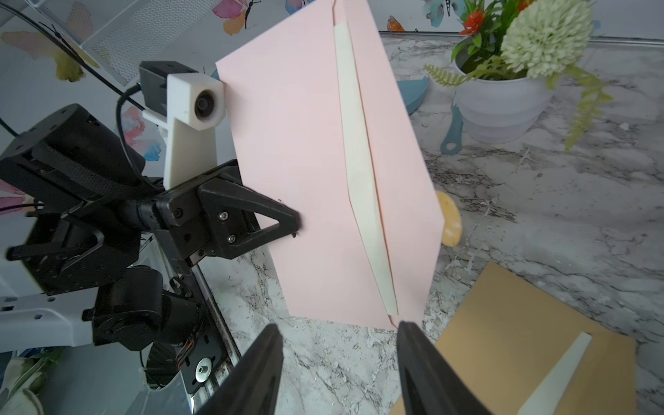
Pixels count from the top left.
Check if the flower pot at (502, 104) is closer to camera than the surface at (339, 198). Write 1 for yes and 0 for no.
0
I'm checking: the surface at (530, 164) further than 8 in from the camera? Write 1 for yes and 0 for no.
1
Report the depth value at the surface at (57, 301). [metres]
It's roughly 0.247 m from the lens.
